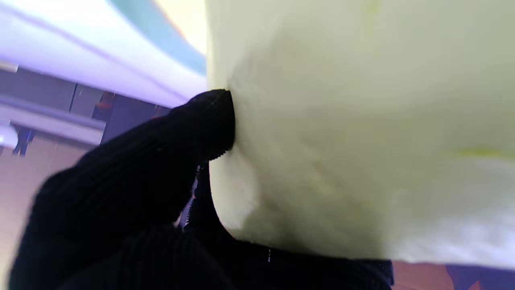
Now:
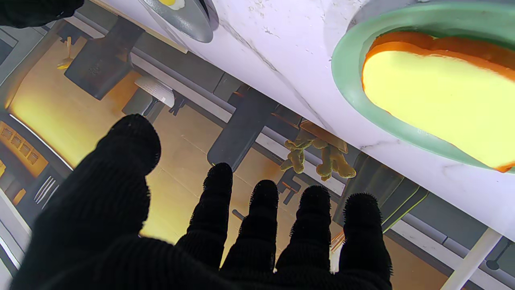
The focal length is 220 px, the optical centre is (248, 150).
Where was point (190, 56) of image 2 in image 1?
[26, 74]
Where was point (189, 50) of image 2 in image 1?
[21, 67]
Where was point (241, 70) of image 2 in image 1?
[84, 71]
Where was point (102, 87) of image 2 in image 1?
out of view
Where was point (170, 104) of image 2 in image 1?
[13, 143]
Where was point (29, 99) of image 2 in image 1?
out of view
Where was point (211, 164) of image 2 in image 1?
hidden
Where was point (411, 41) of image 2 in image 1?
out of view
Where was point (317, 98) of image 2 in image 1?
[175, 79]
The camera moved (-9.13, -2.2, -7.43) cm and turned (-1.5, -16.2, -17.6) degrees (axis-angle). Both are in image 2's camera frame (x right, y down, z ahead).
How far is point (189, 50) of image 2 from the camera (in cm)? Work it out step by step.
In image 1: (21, 67)
Lens distortion: too large to triangulate
Estimated depth ≈ 61.9 cm
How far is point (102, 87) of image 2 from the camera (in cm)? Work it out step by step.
In image 1: out of view, so can't triangulate
Estimated depth ≈ 68.4 cm
